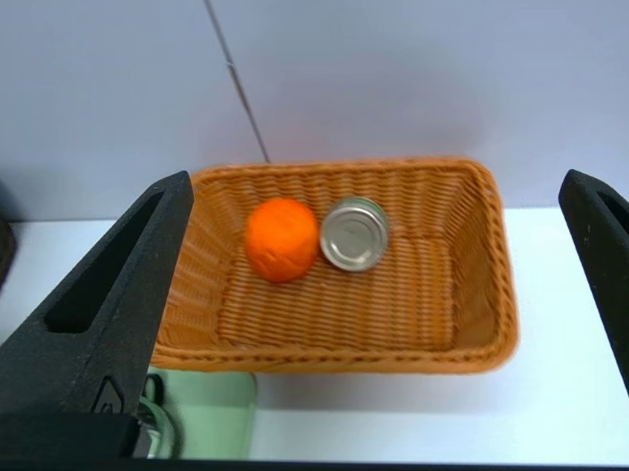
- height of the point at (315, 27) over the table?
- 23.1 cm
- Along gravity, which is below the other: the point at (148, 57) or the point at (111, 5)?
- the point at (148, 57)
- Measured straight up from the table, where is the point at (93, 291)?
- 35.6 cm
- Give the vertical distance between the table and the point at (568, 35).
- 20.9 cm
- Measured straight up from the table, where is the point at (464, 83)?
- 17.0 cm
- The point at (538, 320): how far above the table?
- 0.0 cm
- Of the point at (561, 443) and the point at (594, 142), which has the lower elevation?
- the point at (561, 443)
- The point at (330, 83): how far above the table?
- 17.9 cm
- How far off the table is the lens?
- 42.5 cm
